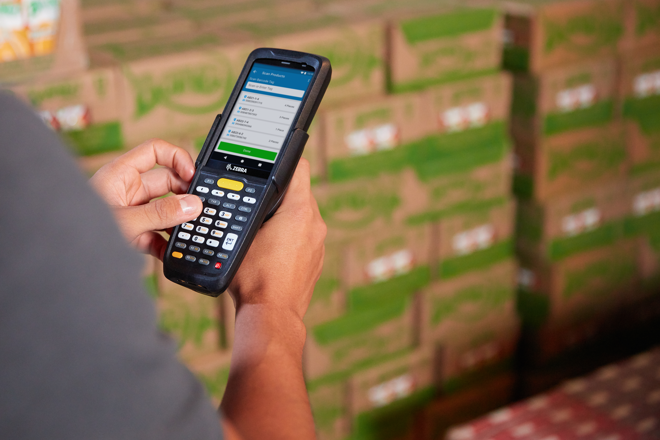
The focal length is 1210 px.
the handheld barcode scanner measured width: 69 mm
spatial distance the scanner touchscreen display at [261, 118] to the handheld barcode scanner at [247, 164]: 42 mm
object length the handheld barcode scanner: 195 mm
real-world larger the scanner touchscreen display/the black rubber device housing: The black rubber device housing
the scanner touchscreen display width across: 48 mm
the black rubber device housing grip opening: 70 mm
